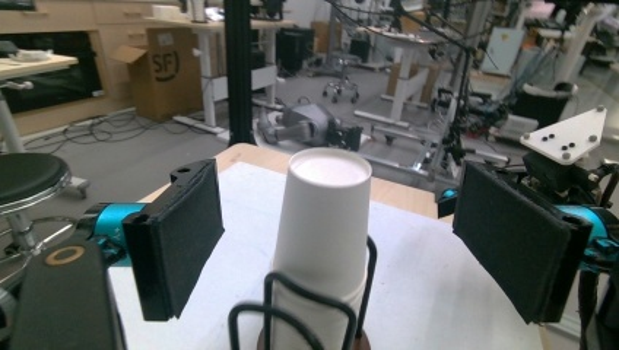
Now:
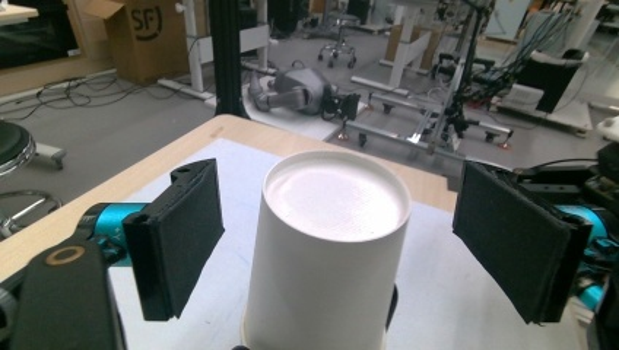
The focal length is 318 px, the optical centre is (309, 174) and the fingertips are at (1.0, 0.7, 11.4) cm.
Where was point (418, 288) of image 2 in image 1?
[404, 273]
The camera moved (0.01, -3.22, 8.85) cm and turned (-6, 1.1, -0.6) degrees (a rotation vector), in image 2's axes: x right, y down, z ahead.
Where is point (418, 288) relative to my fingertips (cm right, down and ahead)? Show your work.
In image 1: (404, 273)
Lens distortion: small
With the camera's turn undone = (404, 273) rotated by (6, -1.1, 0.6) degrees = (394, 238)
Disparity in y = 238 − 288 = -50 px
Pixels from centre = 238 − 174 = 64 px
Depth = (focal length × move down − pixels from centre × move ahead) ÷ disparity = (318 × (-3.22) − 64 × 8.85) ÷ (-50) = (-1023.96 − 566.4) ÷ (-50) = -1590.36 ÷ (-50) = 31.8 cm
Right of the camera = (x − centre x) × depth ÷ focal length = (418 − 309) × 31.8 ÷ 318 = 10.9 cm
Down from the camera = (y − centre y) × depth ÷ focal length = (288 − 174) × 31.8 ÷ 318 = 11.4 cm
From the fingertips = (right, down, depth) − fingertips = (10.9, 11.4, 31.8) − (1.0, 0.7, 11.4) = (9.9, 10.7, 20.4) cm
If I closed now, would that point be between the fingertips? no
